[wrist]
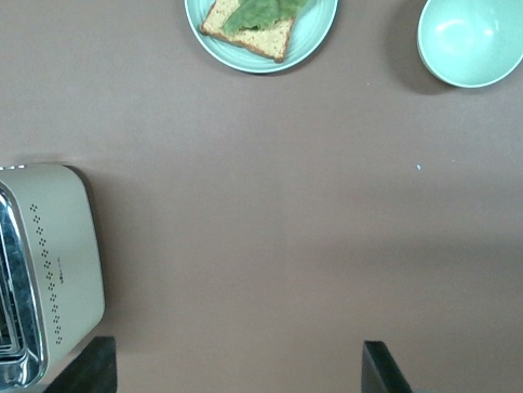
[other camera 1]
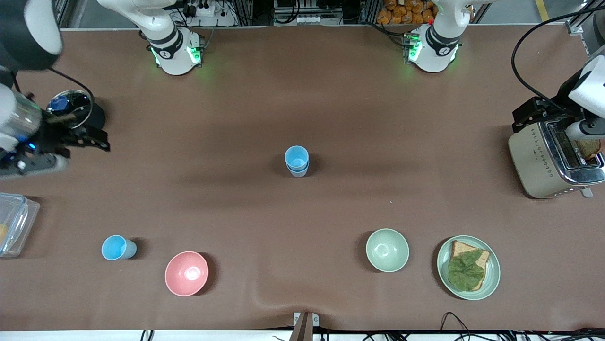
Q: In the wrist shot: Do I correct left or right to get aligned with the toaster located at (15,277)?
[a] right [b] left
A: [b] left
